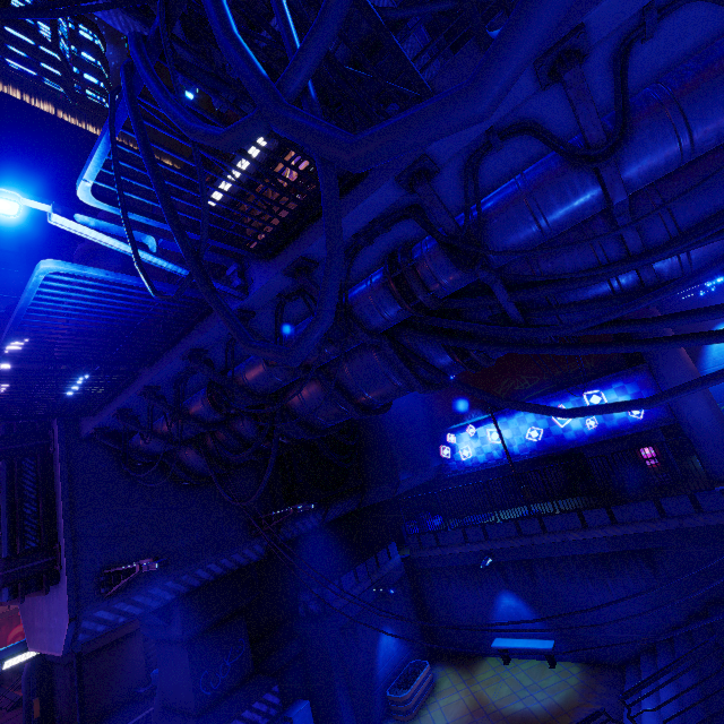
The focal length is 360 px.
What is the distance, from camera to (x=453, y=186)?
4500 mm

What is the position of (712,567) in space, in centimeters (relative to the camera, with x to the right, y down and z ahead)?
(1129, 662, 1167)

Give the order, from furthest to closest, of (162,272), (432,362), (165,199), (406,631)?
(162,272) > (406,631) > (432,362) > (165,199)

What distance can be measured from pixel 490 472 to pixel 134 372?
21217 mm

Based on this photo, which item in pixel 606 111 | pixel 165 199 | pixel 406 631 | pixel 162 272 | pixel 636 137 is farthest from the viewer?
pixel 162 272

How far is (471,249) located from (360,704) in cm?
1676

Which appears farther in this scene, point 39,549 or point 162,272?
point 162,272

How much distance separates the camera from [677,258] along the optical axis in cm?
433

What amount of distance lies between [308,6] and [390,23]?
0.96m

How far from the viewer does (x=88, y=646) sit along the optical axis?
22141 mm

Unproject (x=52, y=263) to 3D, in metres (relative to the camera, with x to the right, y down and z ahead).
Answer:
(-3.55, -1.13, 4.15)

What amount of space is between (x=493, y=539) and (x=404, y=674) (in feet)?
21.5

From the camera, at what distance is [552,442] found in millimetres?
20297

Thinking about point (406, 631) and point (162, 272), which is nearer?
point (406, 631)

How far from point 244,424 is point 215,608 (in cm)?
686

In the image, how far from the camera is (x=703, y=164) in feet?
13.1

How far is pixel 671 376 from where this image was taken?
17.0 meters

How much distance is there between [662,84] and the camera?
3.46 metres

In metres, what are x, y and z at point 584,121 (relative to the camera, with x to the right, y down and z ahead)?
(2.03, -2.19, 3.30)

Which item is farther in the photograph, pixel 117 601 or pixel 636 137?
pixel 117 601

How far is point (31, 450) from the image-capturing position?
941cm

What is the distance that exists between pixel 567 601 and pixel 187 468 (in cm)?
1486

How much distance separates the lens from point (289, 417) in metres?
7.76
